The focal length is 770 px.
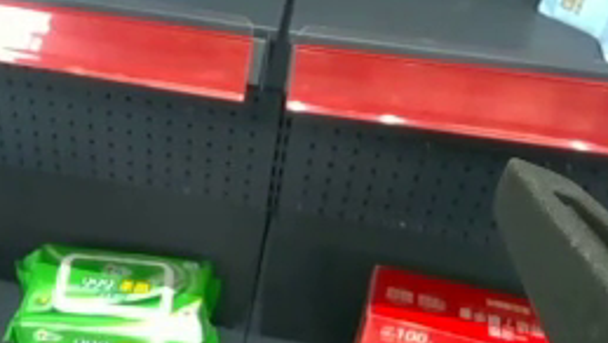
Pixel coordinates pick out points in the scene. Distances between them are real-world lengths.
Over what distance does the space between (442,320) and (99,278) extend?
31.0 centimetres

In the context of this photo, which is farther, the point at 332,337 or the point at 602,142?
the point at 332,337

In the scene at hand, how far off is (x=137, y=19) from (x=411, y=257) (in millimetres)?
512

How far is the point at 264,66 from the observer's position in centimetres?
47.5

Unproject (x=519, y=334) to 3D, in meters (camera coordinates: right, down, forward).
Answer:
(0.178, 0.139, 0.694)

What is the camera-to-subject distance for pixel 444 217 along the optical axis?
913 mm

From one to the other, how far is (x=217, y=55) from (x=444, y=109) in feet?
0.451

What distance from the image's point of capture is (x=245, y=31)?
46.5 cm

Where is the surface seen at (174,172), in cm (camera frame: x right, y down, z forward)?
(-15.3, 0.0, 89.6)

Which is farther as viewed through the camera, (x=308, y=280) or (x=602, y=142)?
(x=308, y=280)

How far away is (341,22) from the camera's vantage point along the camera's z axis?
48.5 cm

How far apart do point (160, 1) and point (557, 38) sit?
0.786 ft

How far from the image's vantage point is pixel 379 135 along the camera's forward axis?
84.9 cm

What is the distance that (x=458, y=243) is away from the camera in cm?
91.2

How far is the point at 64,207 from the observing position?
853 mm

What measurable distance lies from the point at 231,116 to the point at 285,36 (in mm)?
359

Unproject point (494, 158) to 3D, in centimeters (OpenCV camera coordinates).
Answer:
(19.2, -1.3, 85.9)

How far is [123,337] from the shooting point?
68.2 cm

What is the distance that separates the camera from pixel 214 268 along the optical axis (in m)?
0.816

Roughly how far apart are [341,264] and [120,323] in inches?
10.88
